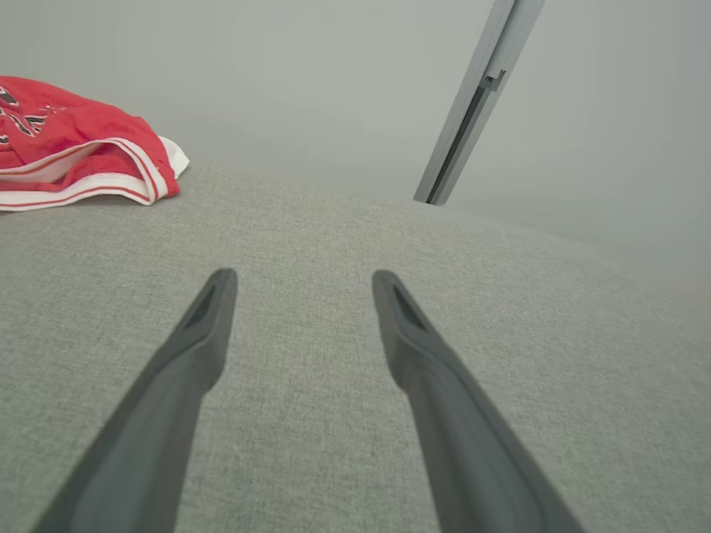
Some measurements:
<question>The jersey at [79, 132] closer than 70 centimeters to the lens?</question>
<answer>yes</answer>
<question>farther from camera: point [541, 198] than point [687, 397]?</question>
<answer>yes</answer>
<question>Need depth of point [133, 215] from the camera. Use centimeters. Digits only.</question>
<answer>26.2</answer>
<question>Is point [489, 369] or point [4, 392] the nearer one?</question>
<answer>point [4, 392]</answer>
<question>How much deeper does point [544, 150] sit in the image than point [127, 241], in centimeters? Digits only.</question>
<answer>47.0</answer>
